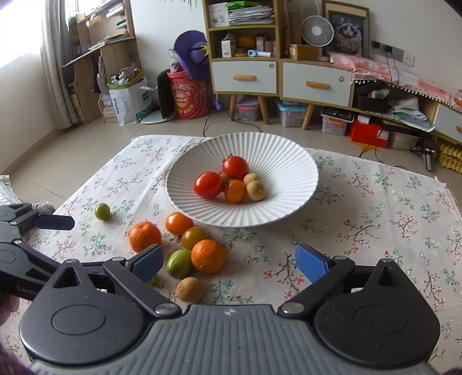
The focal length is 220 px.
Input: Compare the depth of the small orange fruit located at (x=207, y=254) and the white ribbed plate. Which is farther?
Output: white ribbed plate
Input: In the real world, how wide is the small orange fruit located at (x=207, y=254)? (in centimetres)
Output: 4
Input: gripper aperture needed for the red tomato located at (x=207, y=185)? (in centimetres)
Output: 4
